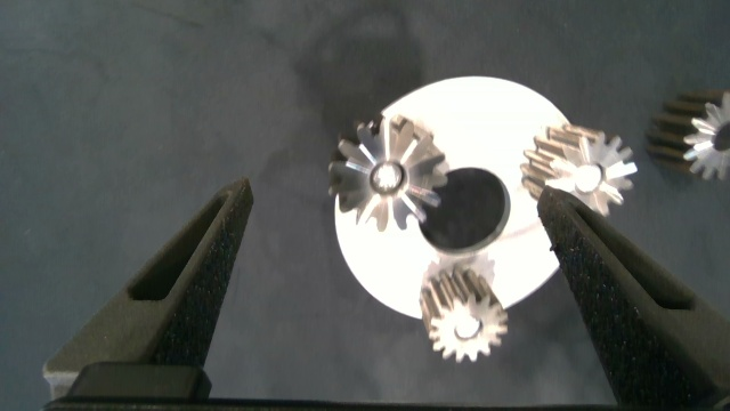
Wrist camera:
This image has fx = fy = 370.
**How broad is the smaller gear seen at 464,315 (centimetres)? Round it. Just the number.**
4

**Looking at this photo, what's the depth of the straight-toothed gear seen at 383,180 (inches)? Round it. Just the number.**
6

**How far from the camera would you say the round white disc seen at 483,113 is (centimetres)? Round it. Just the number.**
18

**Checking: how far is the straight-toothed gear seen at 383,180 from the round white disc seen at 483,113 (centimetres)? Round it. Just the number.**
6

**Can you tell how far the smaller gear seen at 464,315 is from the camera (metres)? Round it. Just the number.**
0.19

